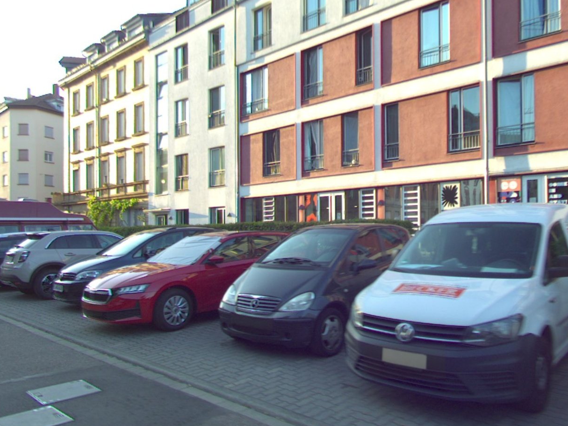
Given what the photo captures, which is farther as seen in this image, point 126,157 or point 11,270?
point 126,157

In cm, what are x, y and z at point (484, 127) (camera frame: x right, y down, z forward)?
(734, -304, 1657)

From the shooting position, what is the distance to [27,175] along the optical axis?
192 feet

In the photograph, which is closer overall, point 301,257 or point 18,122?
point 301,257

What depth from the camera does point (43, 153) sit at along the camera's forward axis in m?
59.6

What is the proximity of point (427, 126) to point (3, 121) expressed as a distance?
194 feet

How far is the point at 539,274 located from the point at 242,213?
23407mm

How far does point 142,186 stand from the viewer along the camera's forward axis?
35225 millimetres

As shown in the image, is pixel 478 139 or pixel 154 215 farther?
pixel 154 215

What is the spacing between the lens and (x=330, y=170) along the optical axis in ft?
72.1

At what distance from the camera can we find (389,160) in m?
19.7

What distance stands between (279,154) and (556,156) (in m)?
13.5

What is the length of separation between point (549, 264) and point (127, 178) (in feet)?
117

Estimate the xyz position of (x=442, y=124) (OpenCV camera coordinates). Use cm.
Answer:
(619, -338, 1781)

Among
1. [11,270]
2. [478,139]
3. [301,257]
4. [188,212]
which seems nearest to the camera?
[301,257]

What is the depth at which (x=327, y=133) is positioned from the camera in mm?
22165

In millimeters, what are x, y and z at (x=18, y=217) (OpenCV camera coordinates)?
(-8283, 133, 15529)

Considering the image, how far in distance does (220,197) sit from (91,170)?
737 inches

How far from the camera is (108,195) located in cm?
3944

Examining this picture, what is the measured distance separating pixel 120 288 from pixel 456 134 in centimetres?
1425

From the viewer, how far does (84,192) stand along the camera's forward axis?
141 ft

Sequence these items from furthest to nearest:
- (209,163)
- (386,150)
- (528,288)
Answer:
(209,163) → (386,150) → (528,288)

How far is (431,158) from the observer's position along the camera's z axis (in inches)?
713
